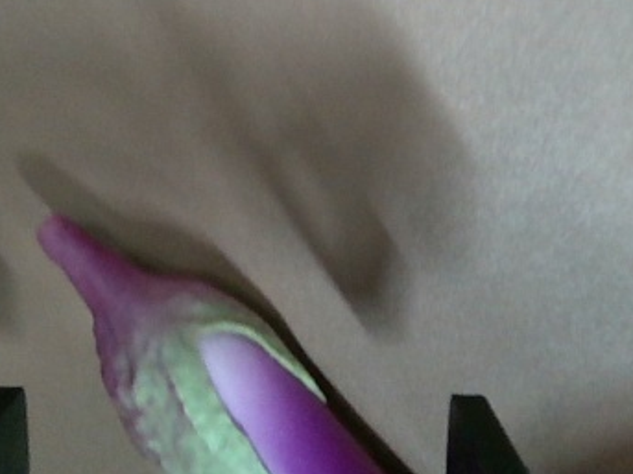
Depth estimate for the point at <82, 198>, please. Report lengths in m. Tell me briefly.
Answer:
The point at <82, 198> lies at roughly 0.154 meters from the camera.
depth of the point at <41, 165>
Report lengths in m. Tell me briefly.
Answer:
The z-distance from the camera to the point at <41, 165> is 0.150 meters.
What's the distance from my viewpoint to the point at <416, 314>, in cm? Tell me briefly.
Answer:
Along the camera's viewing axis, the point at <416, 314> is 17.3 centimeters out.
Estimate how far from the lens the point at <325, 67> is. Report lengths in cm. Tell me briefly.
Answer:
From where the picture was taken, the point at <325, 67> is about 14.2 centimeters away.
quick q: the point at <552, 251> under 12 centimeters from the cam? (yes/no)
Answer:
No.
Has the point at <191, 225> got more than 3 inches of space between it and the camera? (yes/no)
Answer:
Yes.
